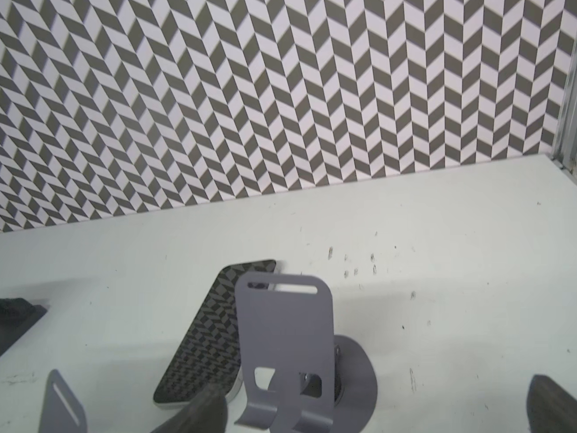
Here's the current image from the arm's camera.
Q1. Which one's further back, pixel (173, 266) or pixel (135, 396)?
A1. Pixel (173, 266).

Q2. is pixel (70, 82) behind pixel (385, 330) depth-wise
Answer yes or no.
A2. Yes.

Q3. If I'm looking through this camera, how far away is pixel (519, 301) (millimeters)?
A3. Approx. 211 mm.

Q4. Depth check: is pixel (406, 180) in front of pixel (396, 404) from the camera's point of view? Answer yes or no.
A4. No.

Q5. How long would a straight line from pixel (173, 266) to pixel (70, 82) be (millimeters)?
A5. Approx. 298 mm.

